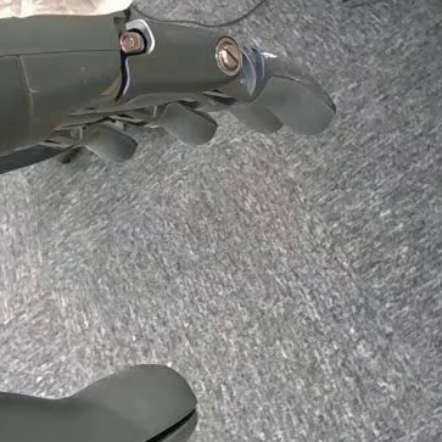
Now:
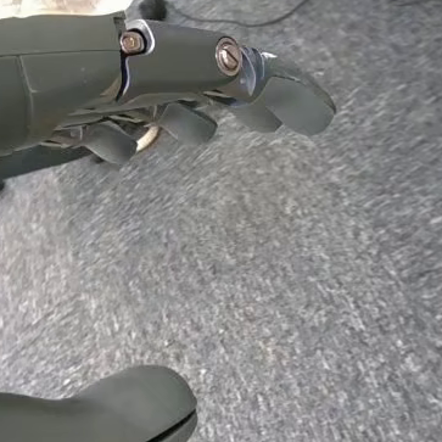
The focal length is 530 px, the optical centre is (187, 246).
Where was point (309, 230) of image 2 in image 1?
[268, 225]
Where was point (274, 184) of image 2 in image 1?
[234, 181]
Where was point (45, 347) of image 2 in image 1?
[17, 346]
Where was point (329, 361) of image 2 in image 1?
[287, 350]
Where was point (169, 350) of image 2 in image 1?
[137, 344]
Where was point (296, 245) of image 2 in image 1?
[255, 240]
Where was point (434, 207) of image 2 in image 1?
[382, 201]
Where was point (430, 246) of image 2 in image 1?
[379, 238]
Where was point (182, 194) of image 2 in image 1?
[147, 192]
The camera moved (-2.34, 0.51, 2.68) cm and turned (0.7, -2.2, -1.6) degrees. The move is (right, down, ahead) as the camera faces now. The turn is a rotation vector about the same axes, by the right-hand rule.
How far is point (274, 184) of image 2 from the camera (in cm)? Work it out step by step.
In image 1: (234, 181)
Lens distortion: small
Corrected for the turn = (234, 181) rotated by (-0.7, 2.2, 1.6) degrees = (256, 189)
Parallax in x = 256 - 274 = -18 px
Pixels from centre = 256 - 187 = 69 px
Depth = (focal length · move right - pixels from centre · move ahead) / parallax = (530 · (-2.34) - 69 · 2.68) / (-18) = (-1240.2 - 184.92) / (-18) = -1425.12 / (-18) = 79.2 cm
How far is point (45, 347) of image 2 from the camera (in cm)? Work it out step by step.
In image 1: (17, 346)
Lens distortion: small
Corrected for the turn = (17, 346) rotated by (-0.7, 2.2, 1.6) degrees = (36, 347)
Parallax in x = 36 - 45 = -9 px, too small to triangulate
Estimated depth ≈ 91.8 cm
